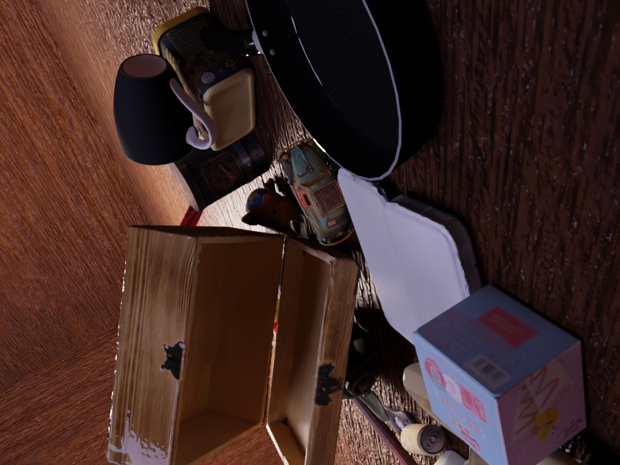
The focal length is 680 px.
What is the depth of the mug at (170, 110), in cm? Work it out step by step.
Edge pixels: (155, 54), (155, 166)
Real size ≈ 12.2 cm
Size in the image = 166 - 54 = 112 px
Depth = focal length × real size / size in the image = 680 × 12.2 / 112 = 74.1 cm
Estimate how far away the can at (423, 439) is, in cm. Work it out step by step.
Edge pixels: (399, 437), (447, 441)
Real size ≈ 6.1 cm
Size in the image = √((447 - 399)² + (441 - 437)²) = 48 px
Depth = focal length × real size / size in the image = 680 × 6.1 / 48 = 86.4 cm
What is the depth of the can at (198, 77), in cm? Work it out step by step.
Edge pixels: (178, 15), (248, 134)
Real size ≈ 16.0 cm
Size in the image = √((248 - 178)² + (134 - 15)²) = 138 px
Depth = focal length × real size / size in the image = 680 × 16.0 / 138 = 78.8 cm
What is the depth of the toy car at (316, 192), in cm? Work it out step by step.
Edge pixels: (295, 144), (343, 240)
Real size ≈ 10.8 cm
Size in the image = √((343 - 295)² + (240 - 144)²) = 107 px
Depth = focal length × real size / size in the image = 680 × 10.8 / 107 = 68.6 cm
